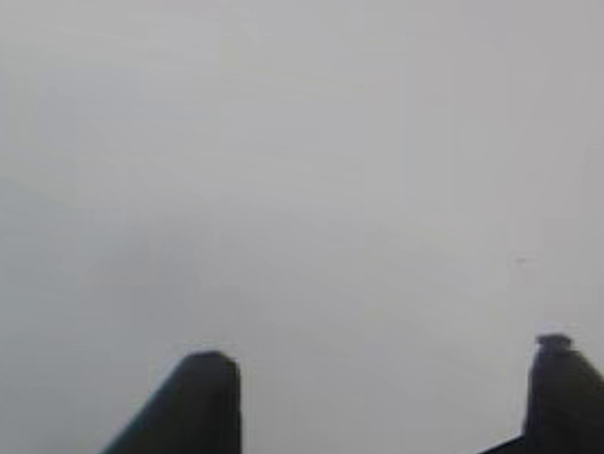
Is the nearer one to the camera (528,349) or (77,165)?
(77,165)

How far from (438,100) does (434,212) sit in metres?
0.033

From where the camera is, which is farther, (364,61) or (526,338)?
(526,338)

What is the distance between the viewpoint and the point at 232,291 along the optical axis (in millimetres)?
311

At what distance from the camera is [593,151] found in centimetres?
34.0

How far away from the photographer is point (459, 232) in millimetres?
330

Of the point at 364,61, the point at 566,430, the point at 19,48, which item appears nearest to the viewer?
the point at 566,430

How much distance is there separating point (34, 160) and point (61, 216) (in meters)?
0.016

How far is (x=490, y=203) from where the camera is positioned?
13.04 inches

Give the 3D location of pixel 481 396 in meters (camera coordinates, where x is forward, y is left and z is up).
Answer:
(0.338, -0.055, -0.051)

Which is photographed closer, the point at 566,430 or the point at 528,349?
the point at 566,430

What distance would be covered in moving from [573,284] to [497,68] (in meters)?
0.072

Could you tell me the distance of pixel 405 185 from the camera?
0.323 m

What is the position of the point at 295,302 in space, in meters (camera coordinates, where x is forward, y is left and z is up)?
(0.317, 0.002, -0.021)

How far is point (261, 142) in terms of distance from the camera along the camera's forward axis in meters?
0.309

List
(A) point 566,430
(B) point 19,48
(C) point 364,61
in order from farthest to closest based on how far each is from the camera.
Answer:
(C) point 364,61, (B) point 19,48, (A) point 566,430

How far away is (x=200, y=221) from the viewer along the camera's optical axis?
0.307 meters

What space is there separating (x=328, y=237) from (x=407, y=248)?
0.025 m

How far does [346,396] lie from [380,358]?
1.5 cm

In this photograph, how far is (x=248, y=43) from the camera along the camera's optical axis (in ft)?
0.998

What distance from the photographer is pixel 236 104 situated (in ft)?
1.002

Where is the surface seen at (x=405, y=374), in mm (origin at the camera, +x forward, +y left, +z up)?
(329, -31, -43)
